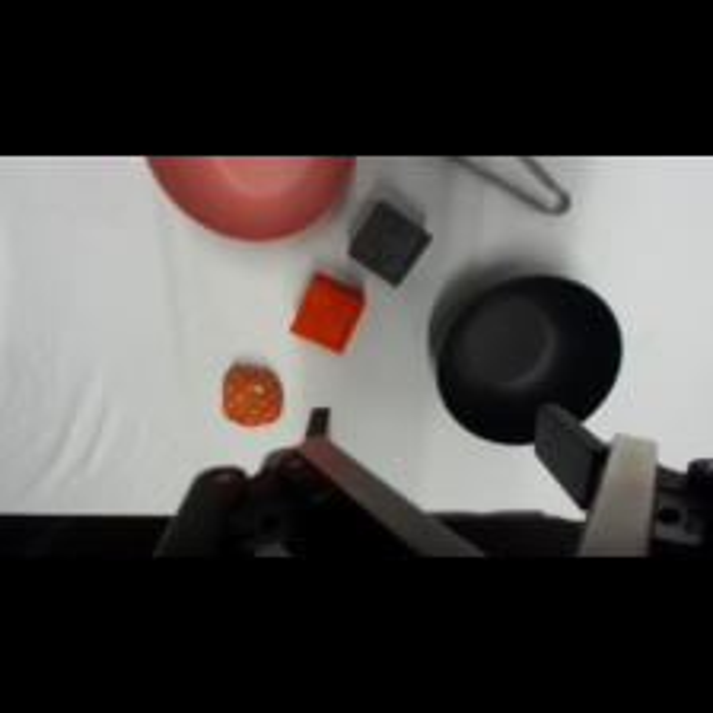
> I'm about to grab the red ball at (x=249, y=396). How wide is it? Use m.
0.060 meters
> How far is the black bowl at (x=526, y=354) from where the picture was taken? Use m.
0.426 meters
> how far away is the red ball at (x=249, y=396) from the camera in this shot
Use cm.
40.3 centimeters
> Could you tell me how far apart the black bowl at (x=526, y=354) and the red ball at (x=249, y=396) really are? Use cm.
30.4 centimeters
